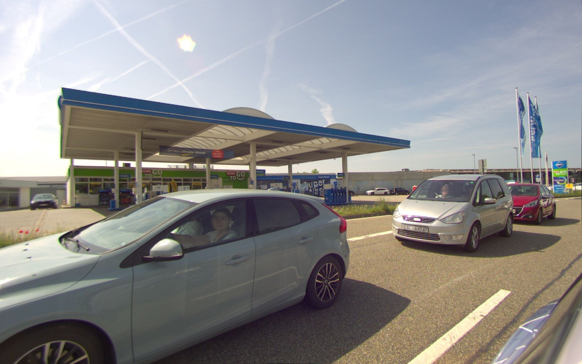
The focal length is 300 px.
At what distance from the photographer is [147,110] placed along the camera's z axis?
1422 cm

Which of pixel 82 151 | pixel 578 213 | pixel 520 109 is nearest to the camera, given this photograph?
pixel 578 213

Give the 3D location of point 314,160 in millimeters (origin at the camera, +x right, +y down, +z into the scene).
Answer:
(3478, -2213, 38233)

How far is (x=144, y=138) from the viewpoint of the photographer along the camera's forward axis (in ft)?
65.6

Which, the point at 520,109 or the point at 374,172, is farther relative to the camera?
the point at 374,172

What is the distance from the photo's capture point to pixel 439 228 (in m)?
6.38

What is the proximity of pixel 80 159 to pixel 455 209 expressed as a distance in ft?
111

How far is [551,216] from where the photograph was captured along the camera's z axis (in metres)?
12.6

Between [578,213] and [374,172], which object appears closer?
[578,213]

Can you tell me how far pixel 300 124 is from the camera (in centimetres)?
1993

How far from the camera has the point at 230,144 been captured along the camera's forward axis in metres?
24.3

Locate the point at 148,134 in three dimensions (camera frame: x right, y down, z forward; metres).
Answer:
(-8.54, -2.62, 18.54)

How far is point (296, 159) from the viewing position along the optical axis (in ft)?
120

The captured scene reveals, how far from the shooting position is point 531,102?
96.6ft

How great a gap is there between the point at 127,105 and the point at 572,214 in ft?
69.6

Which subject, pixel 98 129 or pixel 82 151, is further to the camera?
pixel 82 151

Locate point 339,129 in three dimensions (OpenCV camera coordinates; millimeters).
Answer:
(3868, -3520, 22248)

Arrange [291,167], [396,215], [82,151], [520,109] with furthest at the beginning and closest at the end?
[291,167]
[520,109]
[82,151]
[396,215]

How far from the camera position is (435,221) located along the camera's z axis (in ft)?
20.8

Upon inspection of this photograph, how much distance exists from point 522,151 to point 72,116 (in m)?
34.7

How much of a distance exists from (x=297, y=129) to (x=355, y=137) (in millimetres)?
5750

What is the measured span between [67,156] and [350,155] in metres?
28.2

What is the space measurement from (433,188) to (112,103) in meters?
13.3
